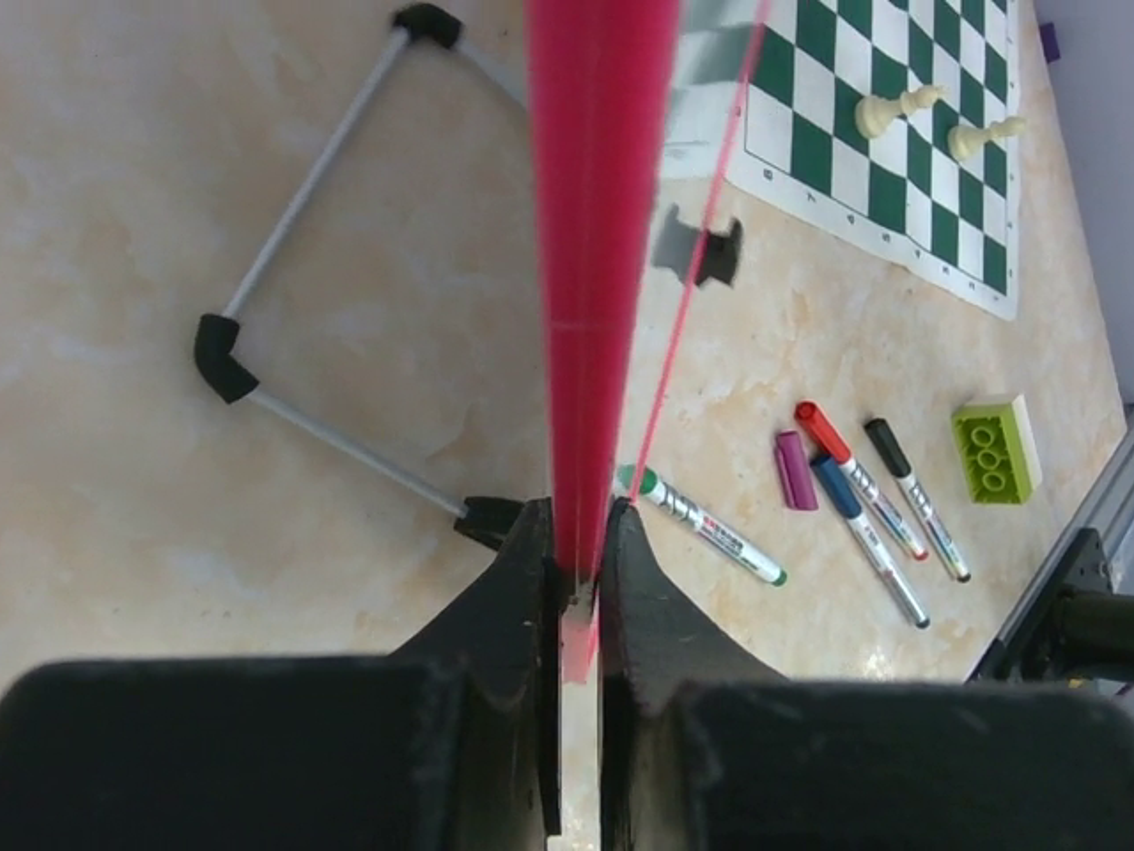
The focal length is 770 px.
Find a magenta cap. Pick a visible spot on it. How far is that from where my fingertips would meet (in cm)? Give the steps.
Where the fingertips would meet: at (577, 525), depth ≈ 14.9 cm
Magenta cap: at (798, 483), depth ≈ 38.3 cm
Forward = object depth − fingertip depth = 38.3 − 14.9 = 23.4 cm
Right of the fingertips ≈ 11.0 cm
Down from the fingertips ≈ 0.9 cm
Total distance = √(forward² + right² + down²) = √(23.4² + 11.0² + 0.9²) = 25.9 cm
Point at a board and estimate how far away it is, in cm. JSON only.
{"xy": [922, 208], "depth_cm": 48.6}
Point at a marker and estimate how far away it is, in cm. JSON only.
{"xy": [876, 426], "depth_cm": 43.0}
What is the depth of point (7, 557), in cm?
19.2
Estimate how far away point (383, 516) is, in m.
0.255
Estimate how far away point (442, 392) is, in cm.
27.0
